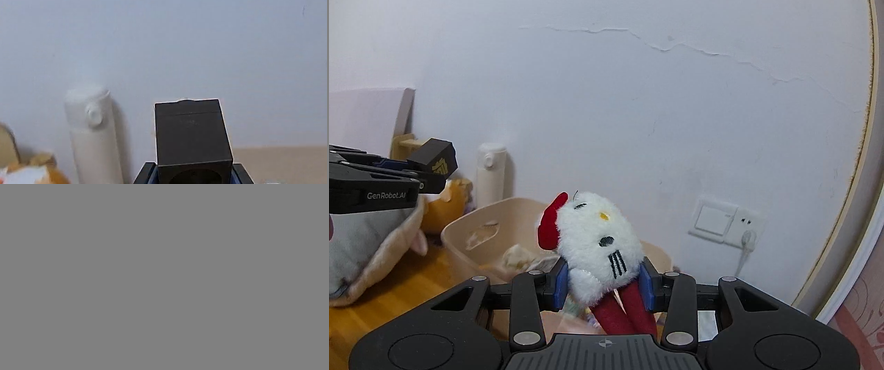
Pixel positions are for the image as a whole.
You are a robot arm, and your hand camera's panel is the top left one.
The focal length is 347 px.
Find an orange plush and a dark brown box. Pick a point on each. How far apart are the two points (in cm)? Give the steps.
Orange plush: pixel (34, 180), depth ≈ 36.4 cm
Dark brown box: pixel (193, 152), depth ≈ 13.8 cm
Offset across the image ≈ 20.4 cm
Depth offset = 36.4 − 13.8 = 22.6 cm
Straight-line distance = √(offset across the image² + depth offset²) = √(20.4² + 22.6²) = 30.4 cm
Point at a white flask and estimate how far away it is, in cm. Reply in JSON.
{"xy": [94, 133], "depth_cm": 43.5}
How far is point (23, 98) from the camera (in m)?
0.479
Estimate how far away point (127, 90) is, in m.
0.493
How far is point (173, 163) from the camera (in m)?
0.133
